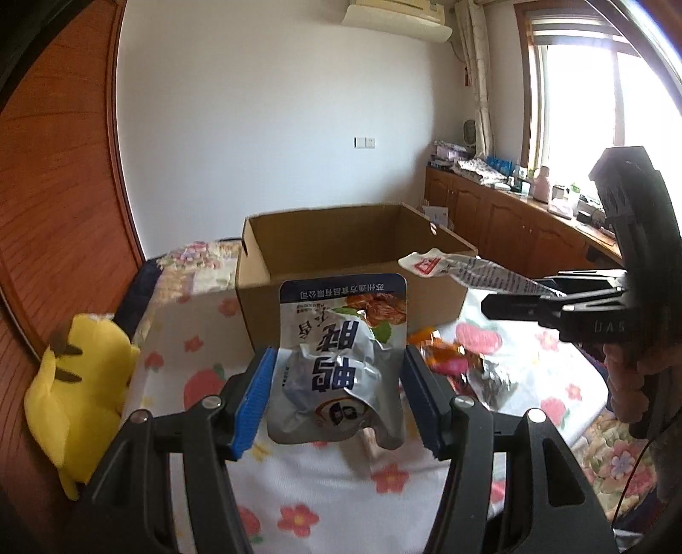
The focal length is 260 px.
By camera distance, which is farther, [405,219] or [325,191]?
[325,191]

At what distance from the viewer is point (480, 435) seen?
5.6 centimetres

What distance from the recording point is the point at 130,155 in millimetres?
1323

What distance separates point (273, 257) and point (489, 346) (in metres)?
0.396

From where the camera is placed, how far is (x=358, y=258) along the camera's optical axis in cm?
52.7

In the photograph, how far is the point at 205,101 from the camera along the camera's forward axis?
52.41 inches

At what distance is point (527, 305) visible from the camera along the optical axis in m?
0.137

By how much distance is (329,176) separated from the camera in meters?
1.910

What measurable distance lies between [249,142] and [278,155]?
0.241 meters

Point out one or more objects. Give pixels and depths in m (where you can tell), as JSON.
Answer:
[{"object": "yellow plush toy", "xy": [81, 384]}, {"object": "open cardboard box", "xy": [341, 260], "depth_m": 0.518}, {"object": "bedspread", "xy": [299, 490], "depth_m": 0.179}]

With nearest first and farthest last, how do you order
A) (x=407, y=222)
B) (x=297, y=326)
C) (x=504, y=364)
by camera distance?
(x=297, y=326) → (x=504, y=364) → (x=407, y=222)

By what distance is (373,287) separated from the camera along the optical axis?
12.9cm

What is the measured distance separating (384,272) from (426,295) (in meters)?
0.084

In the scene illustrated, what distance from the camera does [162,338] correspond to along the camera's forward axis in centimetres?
34.0

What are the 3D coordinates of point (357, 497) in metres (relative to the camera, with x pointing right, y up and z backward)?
(0.016, -0.189, -0.174)

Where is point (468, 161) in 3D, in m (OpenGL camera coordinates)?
(0.970, 0.914, -1.652)

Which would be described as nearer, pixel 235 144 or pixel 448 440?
pixel 448 440

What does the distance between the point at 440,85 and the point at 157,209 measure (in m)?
2.543
